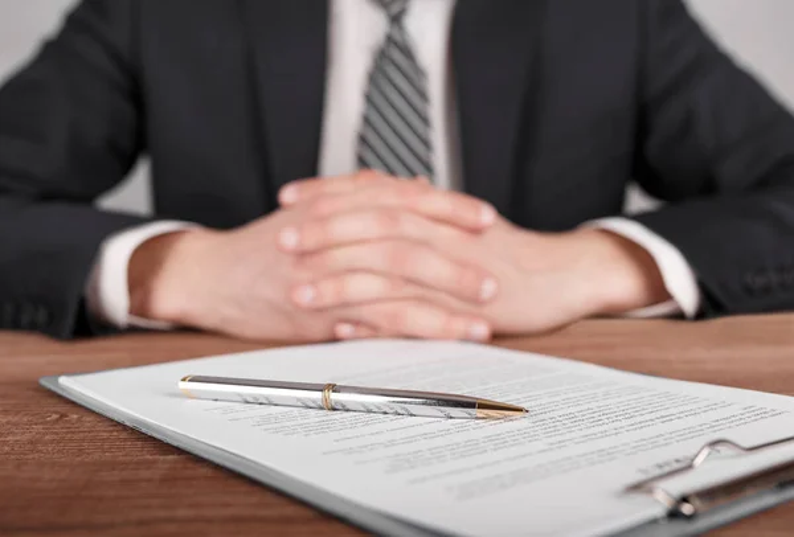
How far apart, point to point, are the ballpoint pen located at (346, 398) and the pen tip located at (498, 409)? 57 millimetres
How much distance separates the camera from the pen tip? 467 millimetres
What's the end-to-end length of the pen tip? 19 millimetres
Between the ballpoint pen and the white shirt cuff located at (666, 266), which is at greater depth? the white shirt cuff
I'm curious how long the ballpoint pen is. 130 millimetres
